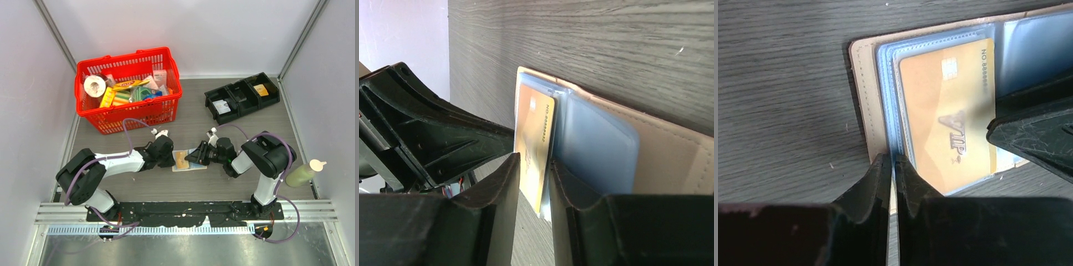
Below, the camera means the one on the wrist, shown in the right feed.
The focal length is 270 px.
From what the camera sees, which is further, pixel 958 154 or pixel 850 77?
pixel 958 154

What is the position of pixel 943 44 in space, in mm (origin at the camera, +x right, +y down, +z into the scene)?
(25, -45, 137)

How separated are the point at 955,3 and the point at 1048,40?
6.3cm

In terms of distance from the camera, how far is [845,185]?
15.0 cm

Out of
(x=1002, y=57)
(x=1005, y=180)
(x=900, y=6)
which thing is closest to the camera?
(x=900, y=6)

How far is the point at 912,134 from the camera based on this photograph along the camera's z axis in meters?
0.147

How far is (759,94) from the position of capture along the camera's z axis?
0.117 m

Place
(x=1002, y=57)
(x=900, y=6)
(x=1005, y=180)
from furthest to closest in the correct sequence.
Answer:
(x=1005, y=180), (x=1002, y=57), (x=900, y=6)

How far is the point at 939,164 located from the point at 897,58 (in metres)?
0.066

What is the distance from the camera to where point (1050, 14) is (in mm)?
152

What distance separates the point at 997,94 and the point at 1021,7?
0.053 meters

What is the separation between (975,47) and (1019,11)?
41 millimetres

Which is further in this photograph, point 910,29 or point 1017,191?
point 1017,191

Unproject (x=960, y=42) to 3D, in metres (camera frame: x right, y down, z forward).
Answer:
(0.034, -0.047, 0.140)

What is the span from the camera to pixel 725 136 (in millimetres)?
118

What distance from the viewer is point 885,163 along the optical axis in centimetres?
12.8

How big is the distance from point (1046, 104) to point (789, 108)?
0.406ft

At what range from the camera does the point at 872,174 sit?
109 millimetres

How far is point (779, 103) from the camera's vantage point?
12.2cm

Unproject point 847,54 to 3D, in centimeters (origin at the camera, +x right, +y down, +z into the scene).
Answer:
(-2.2, -3.7, 12.6)

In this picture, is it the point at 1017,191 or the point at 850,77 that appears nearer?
the point at 850,77

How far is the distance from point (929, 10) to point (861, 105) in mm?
59

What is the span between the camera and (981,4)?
14.3cm
